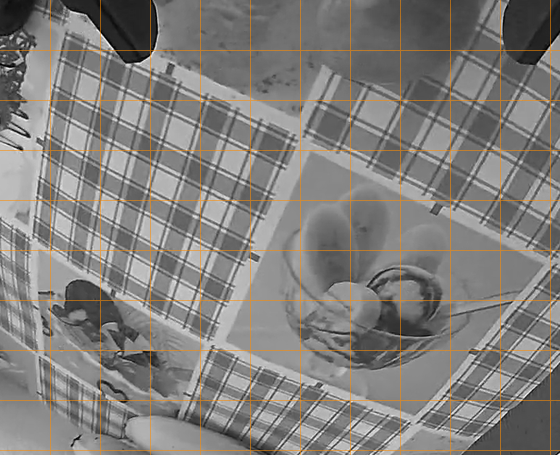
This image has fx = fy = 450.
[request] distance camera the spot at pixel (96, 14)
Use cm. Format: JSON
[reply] {"value_cm": 8.4}
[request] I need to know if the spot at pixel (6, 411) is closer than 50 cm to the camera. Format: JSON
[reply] {"value": true}
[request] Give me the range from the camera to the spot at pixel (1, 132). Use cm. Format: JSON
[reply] {"value_cm": 21.3}
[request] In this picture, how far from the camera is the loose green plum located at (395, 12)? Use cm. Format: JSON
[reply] {"value_cm": 11.4}
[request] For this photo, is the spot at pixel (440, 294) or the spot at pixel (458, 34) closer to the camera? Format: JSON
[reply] {"value": "spot at pixel (458, 34)"}
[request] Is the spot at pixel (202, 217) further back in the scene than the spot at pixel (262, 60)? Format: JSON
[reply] {"value": true}
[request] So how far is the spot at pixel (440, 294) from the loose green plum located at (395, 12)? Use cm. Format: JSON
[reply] {"value_cm": 12.7}
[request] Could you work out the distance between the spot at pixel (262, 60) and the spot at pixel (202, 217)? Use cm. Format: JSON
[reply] {"value_cm": 7.7}
